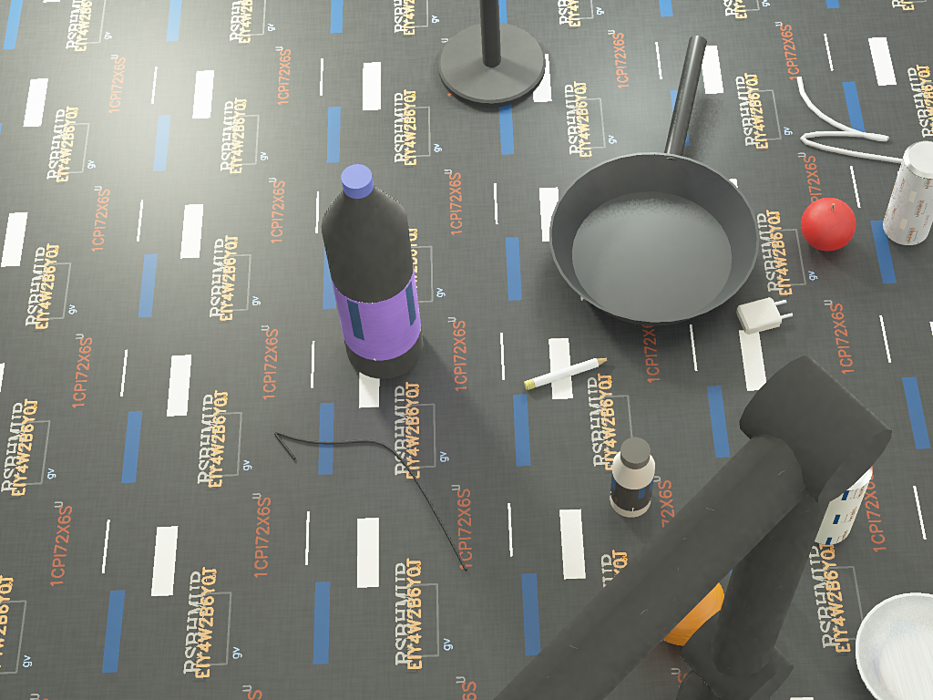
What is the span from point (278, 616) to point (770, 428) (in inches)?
28.64

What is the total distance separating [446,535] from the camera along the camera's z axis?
5.398ft

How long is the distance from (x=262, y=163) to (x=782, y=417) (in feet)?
3.409

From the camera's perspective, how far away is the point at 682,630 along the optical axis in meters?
1.521

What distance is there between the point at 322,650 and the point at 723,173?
0.753 meters

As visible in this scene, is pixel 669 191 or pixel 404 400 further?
pixel 669 191

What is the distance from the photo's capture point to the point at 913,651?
5.102 feet

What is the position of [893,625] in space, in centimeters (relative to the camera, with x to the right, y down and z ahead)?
(42.8, 27.7, 156.4)

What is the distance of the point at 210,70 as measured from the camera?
6.589ft

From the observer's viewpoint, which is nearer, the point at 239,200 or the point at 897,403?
the point at 897,403

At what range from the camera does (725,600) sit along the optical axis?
129.4 cm

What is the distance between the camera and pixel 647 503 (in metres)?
1.638

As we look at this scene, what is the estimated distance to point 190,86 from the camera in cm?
199.6

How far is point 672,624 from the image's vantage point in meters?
1.044

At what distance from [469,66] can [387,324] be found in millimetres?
466

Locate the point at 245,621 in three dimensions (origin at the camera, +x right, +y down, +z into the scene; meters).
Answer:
(-0.228, 0.280, 1.607)

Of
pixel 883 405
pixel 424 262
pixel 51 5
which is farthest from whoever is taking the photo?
pixel 51 5

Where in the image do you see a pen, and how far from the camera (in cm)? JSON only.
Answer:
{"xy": [563, 373], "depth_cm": 173.6}
